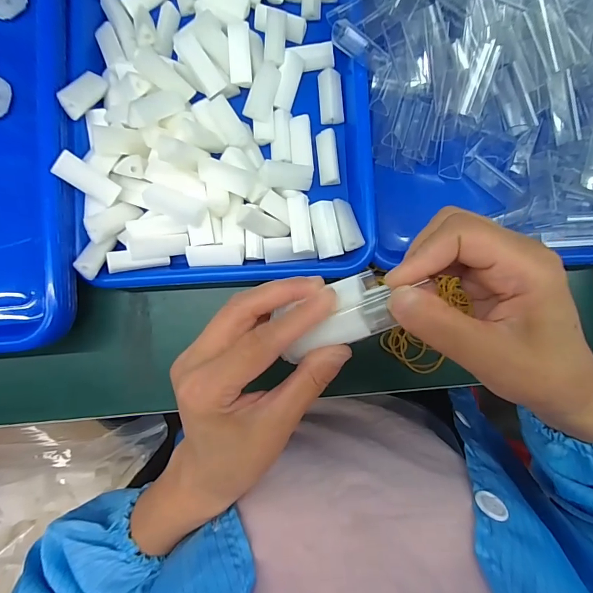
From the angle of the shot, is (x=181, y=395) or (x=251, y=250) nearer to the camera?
(x=181, y=395)

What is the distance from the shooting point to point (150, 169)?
0.31 meters

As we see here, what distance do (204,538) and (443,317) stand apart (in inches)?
7.54

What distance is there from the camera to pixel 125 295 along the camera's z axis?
0.35 m

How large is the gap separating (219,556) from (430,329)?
17.0 cm

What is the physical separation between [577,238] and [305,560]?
0.33 m

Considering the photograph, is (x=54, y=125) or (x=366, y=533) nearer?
(x=366, y=533)

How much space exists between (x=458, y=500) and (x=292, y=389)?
0.429ft

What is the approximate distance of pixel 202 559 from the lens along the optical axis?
0.22 metres

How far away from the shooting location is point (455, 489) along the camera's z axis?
247mm

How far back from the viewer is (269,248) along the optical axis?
1.063 ft

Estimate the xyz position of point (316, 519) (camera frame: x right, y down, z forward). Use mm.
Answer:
(13, 132, 233)

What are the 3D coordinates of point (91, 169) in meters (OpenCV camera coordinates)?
(-0.158, -0.100, 0.306)

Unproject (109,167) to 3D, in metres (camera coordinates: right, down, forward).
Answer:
(-0.149, -0.104, 0.314)

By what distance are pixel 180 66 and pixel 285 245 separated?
0.560 feet

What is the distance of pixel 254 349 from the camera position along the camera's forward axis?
0.625ft

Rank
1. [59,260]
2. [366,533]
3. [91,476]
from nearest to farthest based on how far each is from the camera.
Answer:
[366,533], [59,260], [91,476]

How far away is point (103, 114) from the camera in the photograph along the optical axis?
32.3cm

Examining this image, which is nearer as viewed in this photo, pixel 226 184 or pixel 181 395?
pixel 181 395

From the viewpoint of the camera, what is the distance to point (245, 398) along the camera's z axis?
21.2cm

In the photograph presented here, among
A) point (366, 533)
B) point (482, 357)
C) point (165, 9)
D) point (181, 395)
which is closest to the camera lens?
point (482, 357)

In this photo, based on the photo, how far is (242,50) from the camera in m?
0.32

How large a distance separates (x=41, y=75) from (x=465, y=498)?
429 mm
